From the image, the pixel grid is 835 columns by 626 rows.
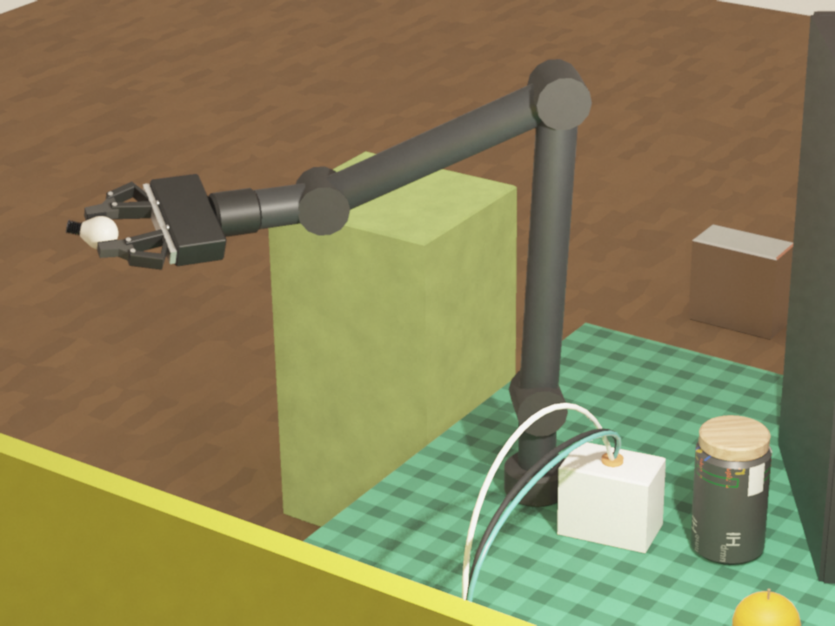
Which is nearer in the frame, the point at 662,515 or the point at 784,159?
the point at 662,515

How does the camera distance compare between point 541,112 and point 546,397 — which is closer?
point 541,112

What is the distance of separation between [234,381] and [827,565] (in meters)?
2.564

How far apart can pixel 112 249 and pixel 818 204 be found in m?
0.675

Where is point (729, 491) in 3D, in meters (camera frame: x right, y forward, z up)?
(0.299, 1.856, -0.171)

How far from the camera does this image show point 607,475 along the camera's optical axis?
190.0 cm

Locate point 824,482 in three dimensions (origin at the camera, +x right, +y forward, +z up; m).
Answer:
(0.386, 1.839, -0.160)

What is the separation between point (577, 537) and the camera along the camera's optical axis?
6.375 ft

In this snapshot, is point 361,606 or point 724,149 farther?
point 724,149

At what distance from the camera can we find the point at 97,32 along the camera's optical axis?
6587 millimetres

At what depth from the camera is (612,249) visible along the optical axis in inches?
192.91

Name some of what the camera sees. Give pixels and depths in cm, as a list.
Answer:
- jar (731, 489): 185.5 cm

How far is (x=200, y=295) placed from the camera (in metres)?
4.696

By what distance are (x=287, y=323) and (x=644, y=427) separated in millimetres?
1521

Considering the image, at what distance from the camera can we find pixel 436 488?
6.687 feet

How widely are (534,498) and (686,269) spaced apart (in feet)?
9.385

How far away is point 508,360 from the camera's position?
12.115 ft

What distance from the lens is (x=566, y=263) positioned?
75.05 inches
